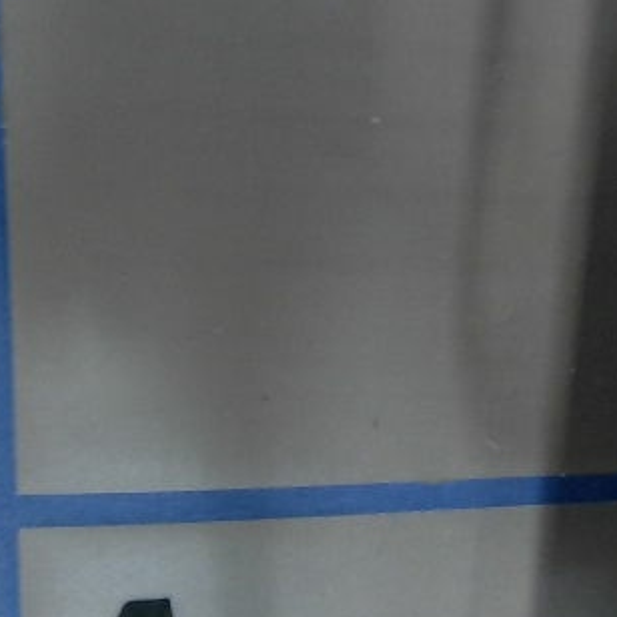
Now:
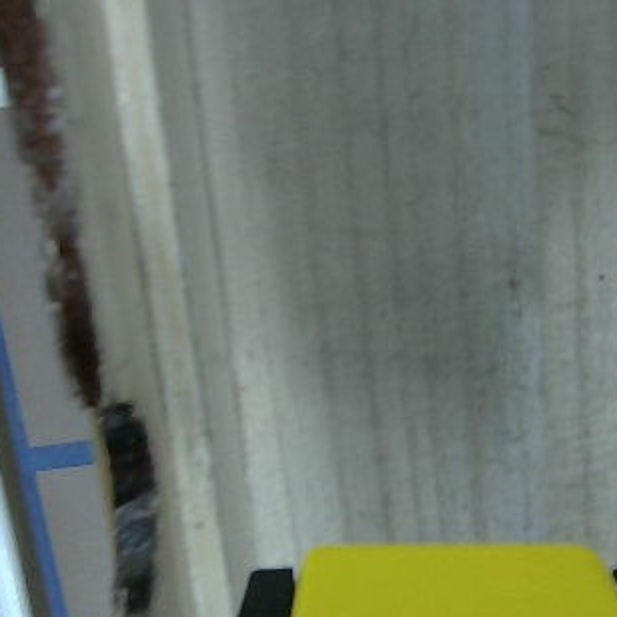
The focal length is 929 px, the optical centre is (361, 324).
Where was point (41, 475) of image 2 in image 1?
[21, 536]
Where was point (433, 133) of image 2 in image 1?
out of view
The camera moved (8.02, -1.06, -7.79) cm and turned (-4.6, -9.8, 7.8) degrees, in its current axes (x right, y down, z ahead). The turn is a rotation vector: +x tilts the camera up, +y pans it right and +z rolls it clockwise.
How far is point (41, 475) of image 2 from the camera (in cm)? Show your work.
Match in image 1: (21, 536)
Lens distortion: small
With the camera's turn undone = (21, 536) rotated by (4.6, 9.8, -7.8) degrees = (220, 482)
Disparity in x = 220 − 41 = 179 px
Pixels from centre = 220 − 361 = -141 px
Depth = (focal length × move right − pixels from centre × move ahead) / disparity = (929 × 8.02 − (-141) × (-7.79)) / 179 = (7450.58 − 1098.39) / 179 = 6352.19 / 179 = 35.5 cm
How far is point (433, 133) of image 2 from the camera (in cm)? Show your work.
Match in image 1: out of view, so can't triangulate
Depth ≈ 22.5 cm
